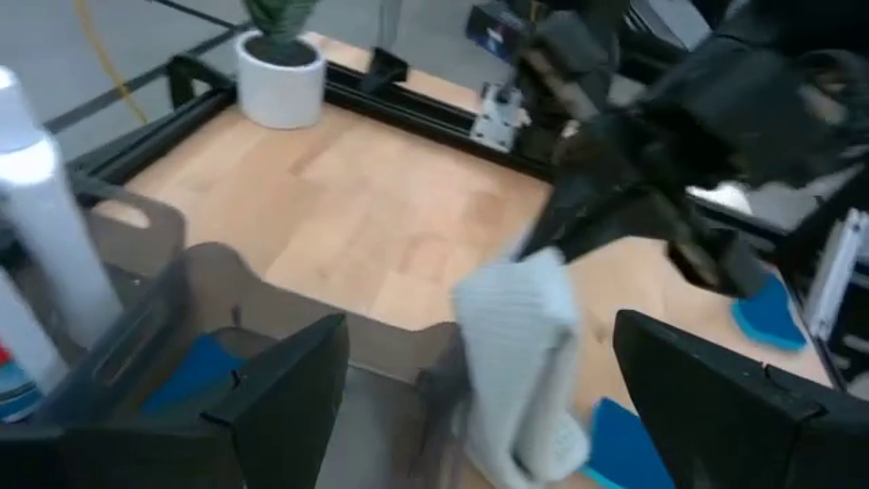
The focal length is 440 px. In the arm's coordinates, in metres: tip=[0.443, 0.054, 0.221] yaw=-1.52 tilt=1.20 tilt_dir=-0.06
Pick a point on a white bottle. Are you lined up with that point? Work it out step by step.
White bottle: pixel (37, 201)
Going straight down, the gripper lands: below the picture
Gap right in the picture ≈ -0.178 m
Gap up in the picture ≈ 0.092 m
Picture right, in the arm's axes = (cos(yaw), sin(yaw)) = (cos(-1.52), sin(-1.52)) = (0.051, -0.999)
Picture up, in the arm's axes = (-sin(yaw), cos(yaw)) = (0.999, 0.051)
Move = gap right × picture right + gap up × picture up = -0.178 × (0.051, -0.999) + 0.092 × (0.999, 0.051) = (0.083, 0.183) m
New position = tip + move = (0.443, 0.054) + (0.083, 0.183) = (0.526, 0.237) m
Distance to move = √(0.083² + 0.183²) = 0.201 m
Lined up (within 0.02 m)? 0.201 ≥ 0.02, so no
